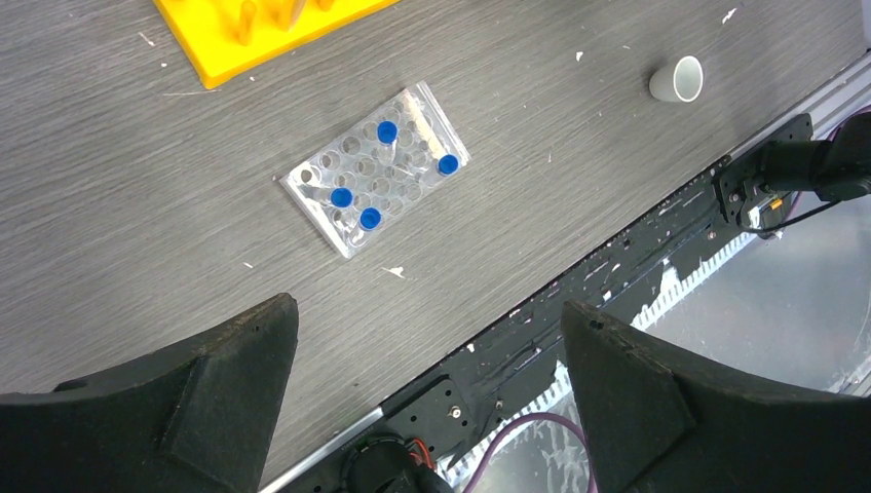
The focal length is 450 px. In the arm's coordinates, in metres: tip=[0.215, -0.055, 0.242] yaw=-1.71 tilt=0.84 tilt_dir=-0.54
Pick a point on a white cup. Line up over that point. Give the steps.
White cup: at (676, 81)
Where the gripper would land: (318, 240)
Gap right in the picture ~ 0.357 m
Gap up in the picture ~ 0.154 m
Picture right, in the arm's axes = (cos(yaw), sin(yaw)) = (cos(-1.71), sin(-1.71)) = (-0.139, -0.990)
Picture up, in the arm's axes = (-sin(yaw), cos(yaw)) = (0.990, -0.139)
Move = gap right * picture right + gap up * picture up = 0.357 * (-0.139, -0.990) + 0.154 * (0.990, -0.139) = (0.103, -0.375) m
New position = tip + move = (0.215, -0.055) + (0.103, -0.375) = (0.318, -0.430) m
Length of the move = sqrt(0.103**2 + (-0.375)**2) = 0.389 m
Lined up before moving (within 0.02 m)? 0.389 >= 0.02, so no
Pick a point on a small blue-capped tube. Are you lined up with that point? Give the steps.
Small blue-capped tube: at (388, 133)
Where the gripper would land: (318, 240)
Gap right in the picture ~ 0.034 m
Gap up in the picture ~ 0.076 m
Picture right, in the arm's axes = (cos(yaw), sin(yaw)) = (cos(-1.71), sin(-1.71)) = (-0.139, -0.990)
Picture up, in the arm's axes = (-sin(yaw), cos(yaw)) = (0.990, -0.139)
Move = gap right * picture right + gap up * picture up = 0.034 * (-0.139, -0.990) + 0.076 * (0.990, -0.139) = (0.071, -0.044) m
New position = tip + move = (0.215, -0.055) + (0.071, -0.044) = (0.286, -0.099) m
Length of the move = sqrt(0.071**2 + (-0.044)**2) = 0.084 m
Lined up (within 0.02 m)? 0.084 >= 0.02, so no
